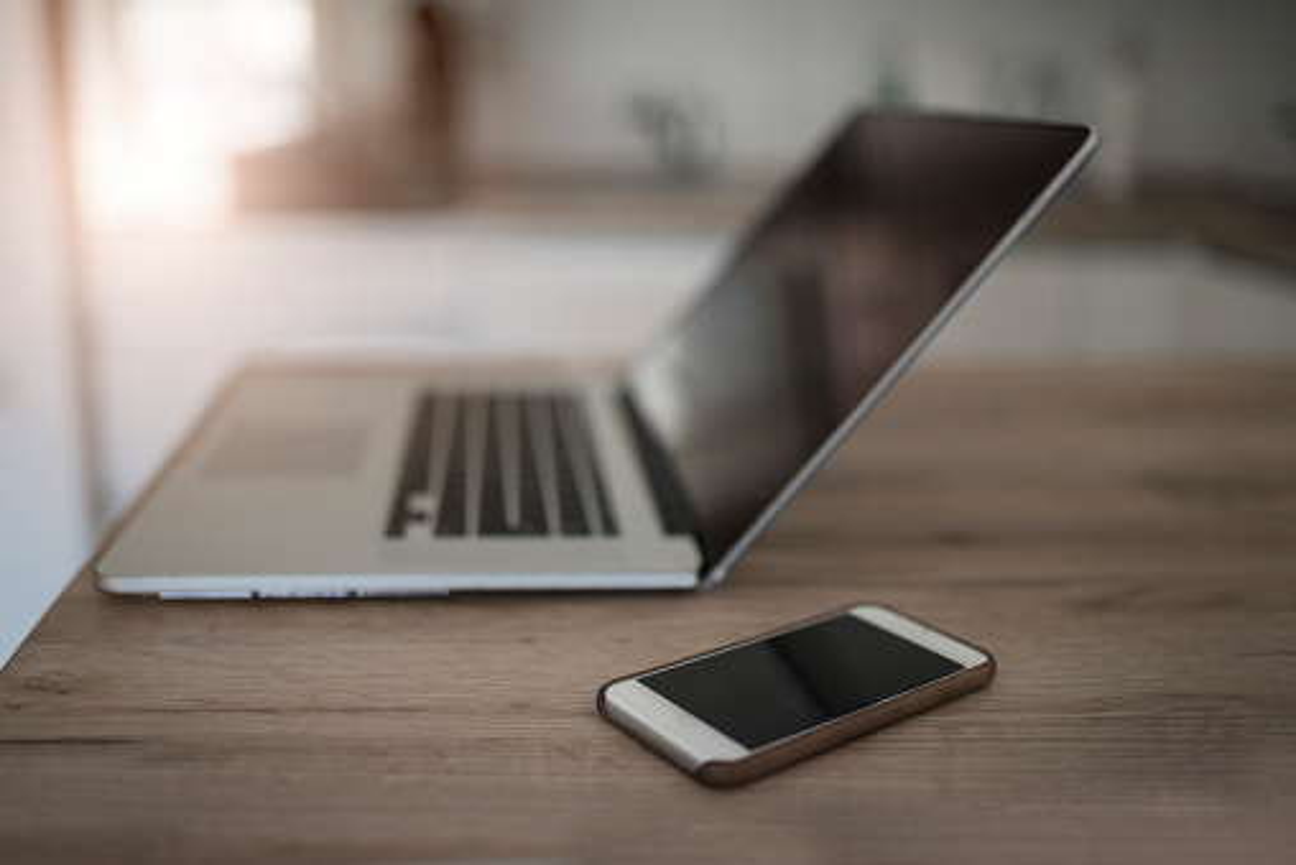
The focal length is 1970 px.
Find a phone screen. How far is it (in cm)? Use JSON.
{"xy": [799, 680], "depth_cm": 66.3}
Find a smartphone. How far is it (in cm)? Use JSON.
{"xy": [794, 692], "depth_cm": 65.3}
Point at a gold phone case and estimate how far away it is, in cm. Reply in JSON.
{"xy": [832, 728], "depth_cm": 63.0}
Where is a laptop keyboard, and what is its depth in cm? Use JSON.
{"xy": [501, 468], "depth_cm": 85.8}
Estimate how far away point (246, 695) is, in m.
0.657
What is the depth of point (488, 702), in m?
0.656
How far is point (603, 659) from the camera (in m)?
0.691
